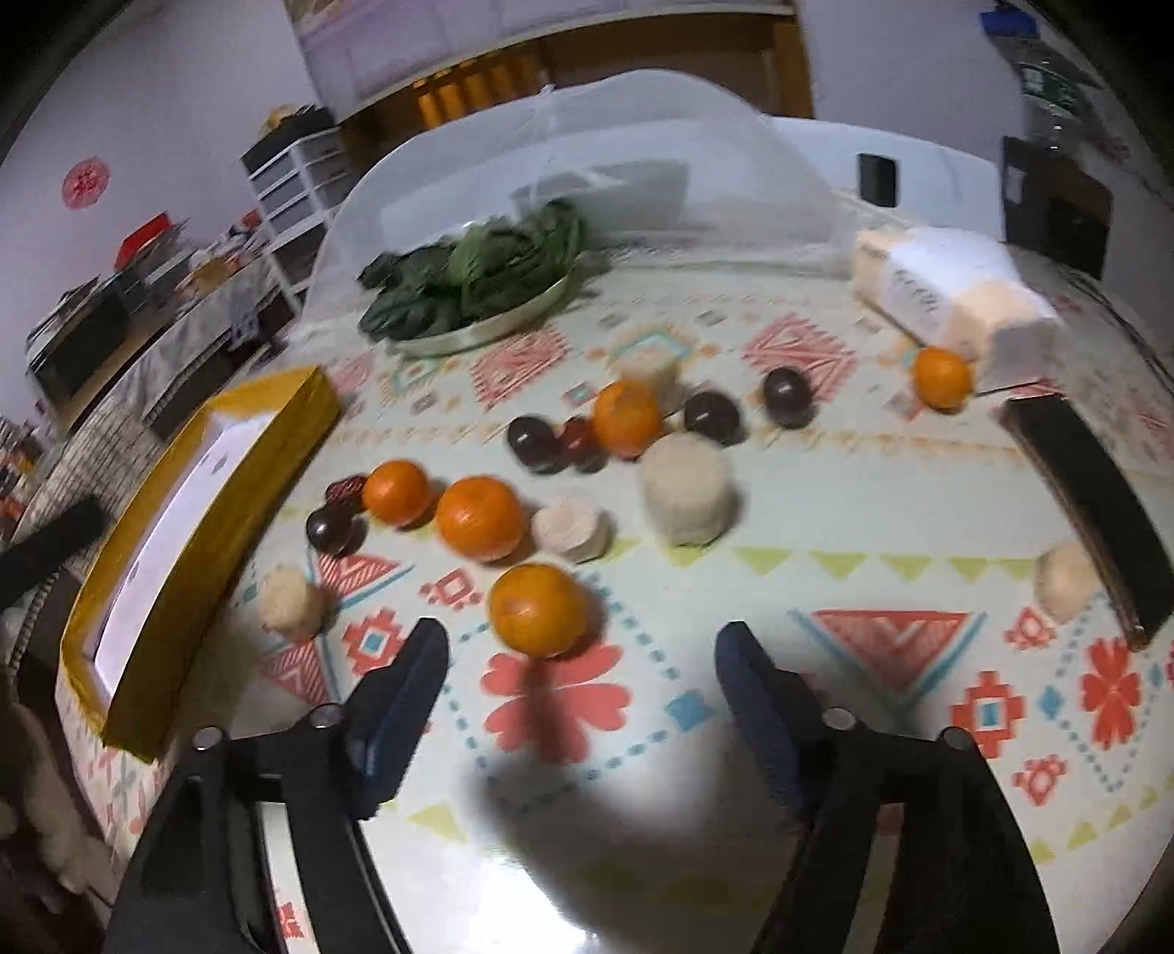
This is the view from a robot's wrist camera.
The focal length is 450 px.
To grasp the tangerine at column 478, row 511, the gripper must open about 3.7 cm.
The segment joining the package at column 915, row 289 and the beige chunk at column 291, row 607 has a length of 38.6 cm.
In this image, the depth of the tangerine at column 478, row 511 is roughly 17.0 cm.
